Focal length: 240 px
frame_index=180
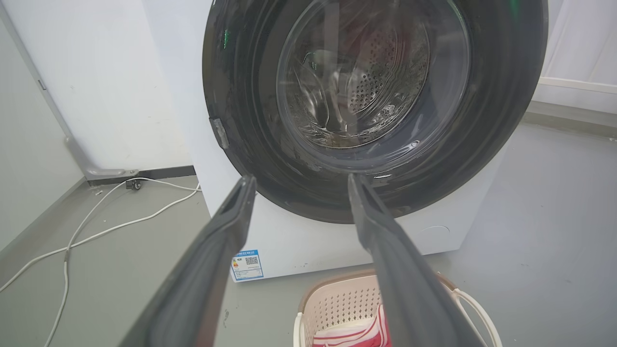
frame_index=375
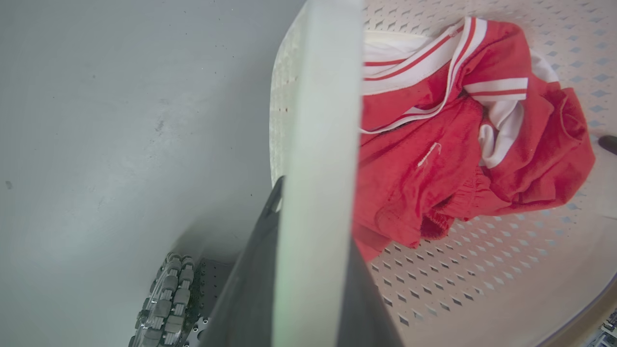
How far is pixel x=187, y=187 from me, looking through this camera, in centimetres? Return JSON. {"estimate_cm": 41.5}
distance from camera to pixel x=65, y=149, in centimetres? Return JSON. {"estimate_cm": 35.3}
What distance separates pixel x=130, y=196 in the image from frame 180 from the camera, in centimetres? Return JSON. {"estimate_cm": 103.1}
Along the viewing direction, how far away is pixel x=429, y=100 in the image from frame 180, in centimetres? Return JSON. {"estimate_cm": 43.4}
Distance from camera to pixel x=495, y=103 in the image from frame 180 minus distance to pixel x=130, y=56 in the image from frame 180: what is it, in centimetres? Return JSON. {"estimate_cm": -44.2}
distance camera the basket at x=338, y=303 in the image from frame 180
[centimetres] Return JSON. {"estimate_cm": 49.9}
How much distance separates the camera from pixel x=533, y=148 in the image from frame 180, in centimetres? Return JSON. {"estimate_cm": 115.4}
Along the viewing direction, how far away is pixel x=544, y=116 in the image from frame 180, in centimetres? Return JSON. {"estimate_cm": 145.4}
